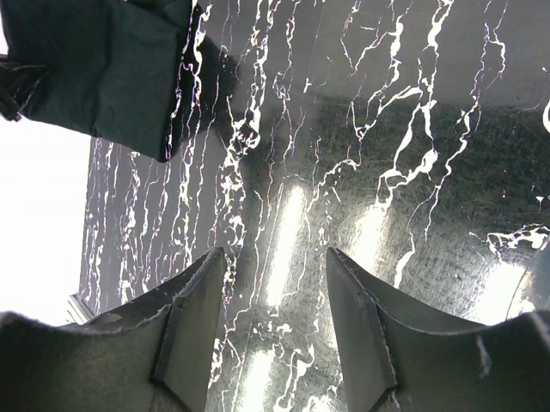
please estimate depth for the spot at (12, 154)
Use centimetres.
Roughly 72.2 cm.
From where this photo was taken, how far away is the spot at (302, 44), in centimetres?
Roughly 37.5 cm.
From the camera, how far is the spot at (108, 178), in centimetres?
Roughly 71.8 cm.
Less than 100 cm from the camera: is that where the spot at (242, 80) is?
Yes.
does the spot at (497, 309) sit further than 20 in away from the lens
No.
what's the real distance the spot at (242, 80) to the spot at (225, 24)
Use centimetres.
Roughly 9.0 cm.
